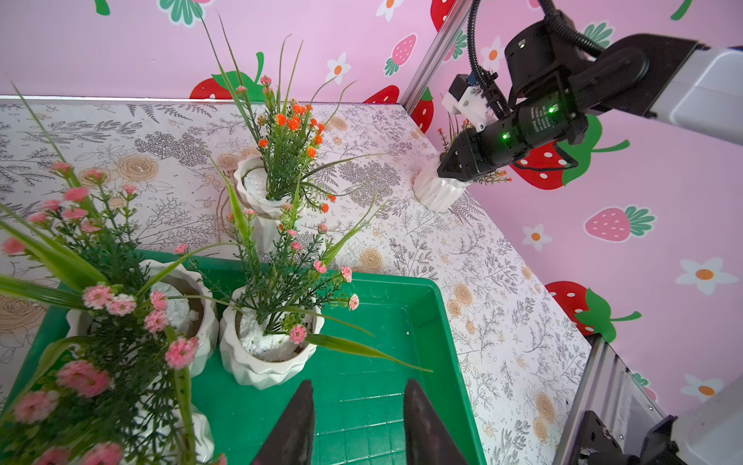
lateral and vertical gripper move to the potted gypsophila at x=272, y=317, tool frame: left 7.7 centimeters / down 6.7 centimeters
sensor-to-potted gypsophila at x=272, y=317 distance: 22.3 centimeters
